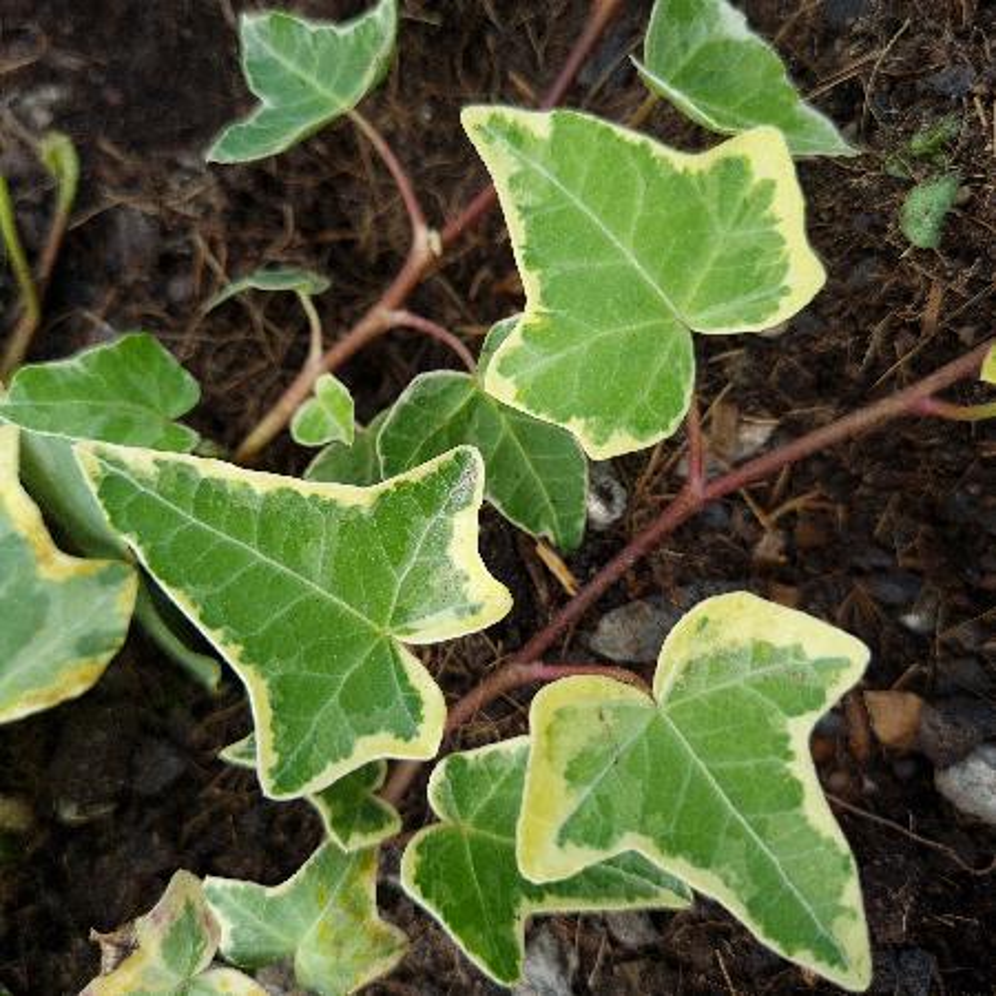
The true width of the trailing stem near 676,519 is 0.3 cm.
The pebble near 634,631 is approximately 0.9 cm in width.
The true width of the leaf with white edge near 313,594 is 4.7 cm.
